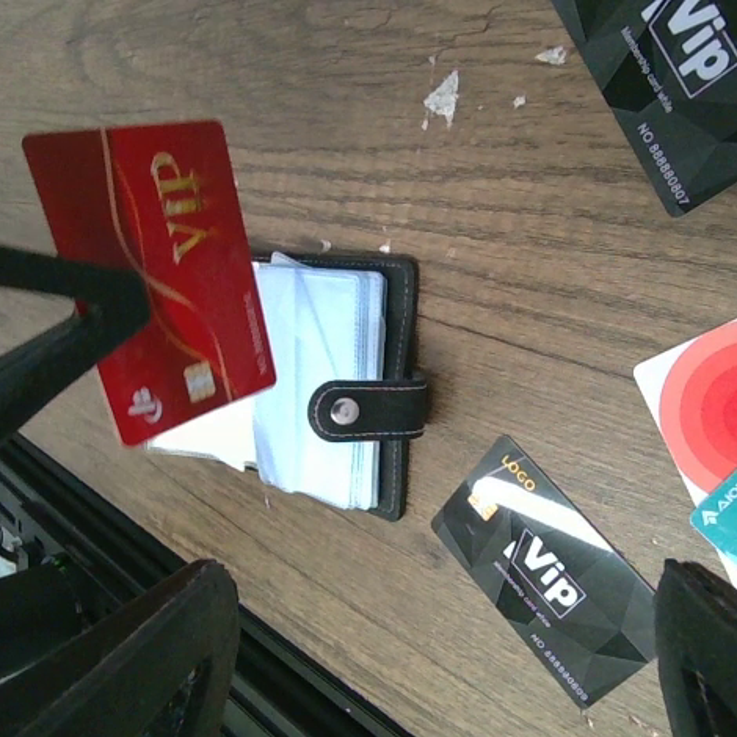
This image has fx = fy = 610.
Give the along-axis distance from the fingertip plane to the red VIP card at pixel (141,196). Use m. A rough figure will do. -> 0.10 m
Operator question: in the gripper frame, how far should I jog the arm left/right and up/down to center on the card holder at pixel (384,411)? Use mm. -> left 21 mm, then down 31 mm
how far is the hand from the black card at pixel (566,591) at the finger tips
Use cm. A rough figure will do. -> 13 cm
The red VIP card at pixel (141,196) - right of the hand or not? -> nope
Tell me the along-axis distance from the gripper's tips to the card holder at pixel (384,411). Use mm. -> 118 mm
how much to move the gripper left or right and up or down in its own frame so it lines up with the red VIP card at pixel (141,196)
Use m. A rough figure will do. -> left 0.08 m, then up 0.05 m
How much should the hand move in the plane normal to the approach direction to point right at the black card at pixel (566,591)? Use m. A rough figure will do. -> right 0.04 m, then down 0.08 m
